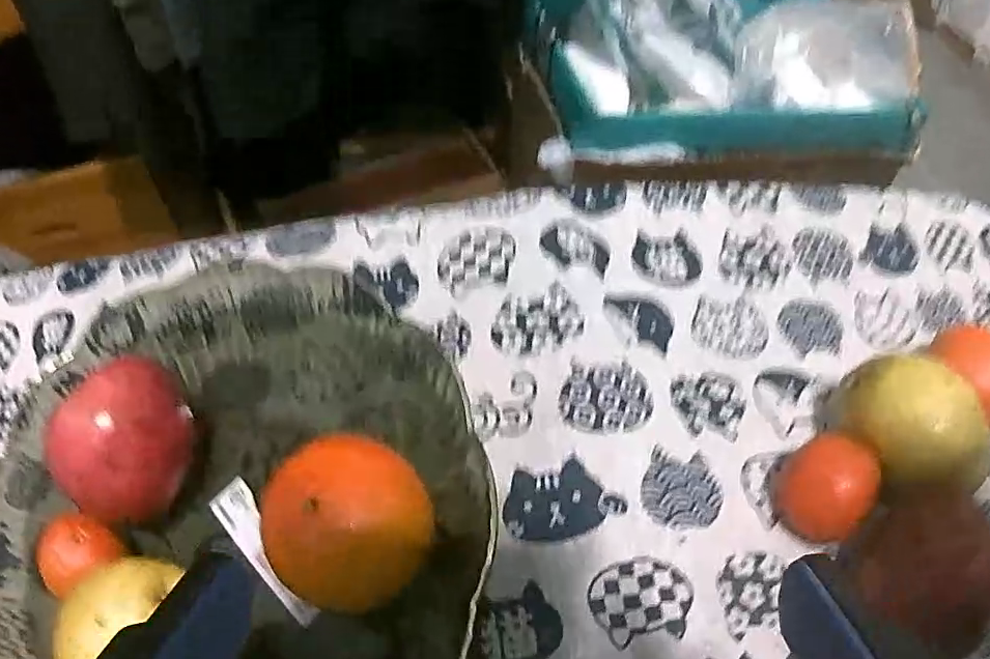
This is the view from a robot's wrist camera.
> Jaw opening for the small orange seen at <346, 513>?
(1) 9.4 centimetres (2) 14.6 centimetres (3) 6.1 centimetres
3
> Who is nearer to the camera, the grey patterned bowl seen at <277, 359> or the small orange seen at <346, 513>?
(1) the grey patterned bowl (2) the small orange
2
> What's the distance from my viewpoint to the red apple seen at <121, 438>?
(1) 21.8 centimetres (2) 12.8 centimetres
1
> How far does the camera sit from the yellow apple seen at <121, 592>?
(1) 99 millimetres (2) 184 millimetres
2
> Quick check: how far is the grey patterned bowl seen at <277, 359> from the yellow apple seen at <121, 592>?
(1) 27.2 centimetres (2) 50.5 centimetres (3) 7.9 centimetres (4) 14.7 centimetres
4
